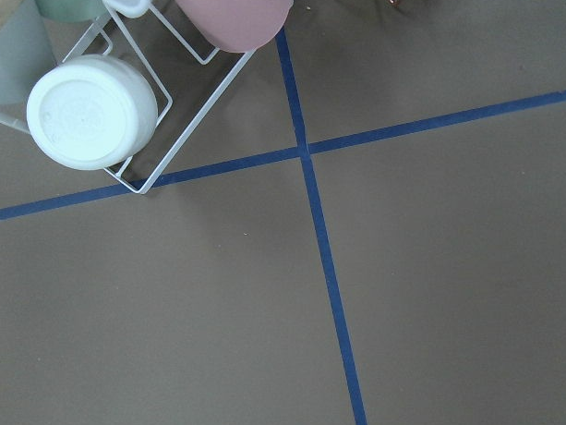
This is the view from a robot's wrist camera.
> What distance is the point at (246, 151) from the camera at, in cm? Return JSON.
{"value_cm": 38.9}
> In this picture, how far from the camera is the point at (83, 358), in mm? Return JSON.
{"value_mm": 387}
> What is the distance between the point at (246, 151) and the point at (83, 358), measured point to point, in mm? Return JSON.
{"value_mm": 239}
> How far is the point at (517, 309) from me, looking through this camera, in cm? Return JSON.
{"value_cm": 37.6}
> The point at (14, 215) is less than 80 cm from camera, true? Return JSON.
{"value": true}
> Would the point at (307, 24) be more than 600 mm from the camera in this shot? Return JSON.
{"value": false}
